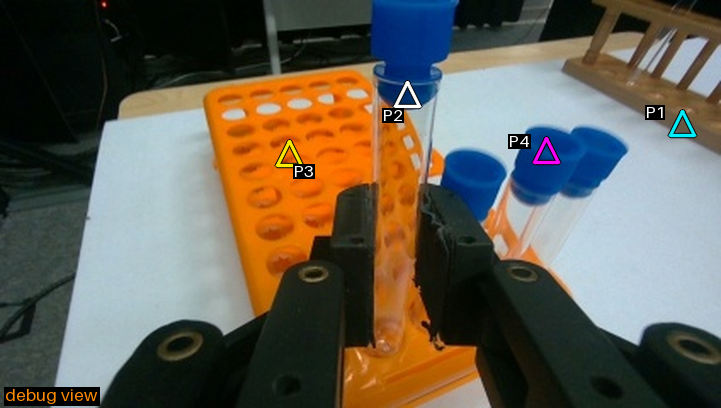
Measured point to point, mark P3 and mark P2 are 16.3 centimetres apart.
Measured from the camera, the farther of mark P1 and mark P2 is mark P1.
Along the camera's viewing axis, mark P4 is 10.3 centimetres out.
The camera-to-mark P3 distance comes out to 21.8 centimetres.
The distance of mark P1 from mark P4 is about 35.4 centimetres.
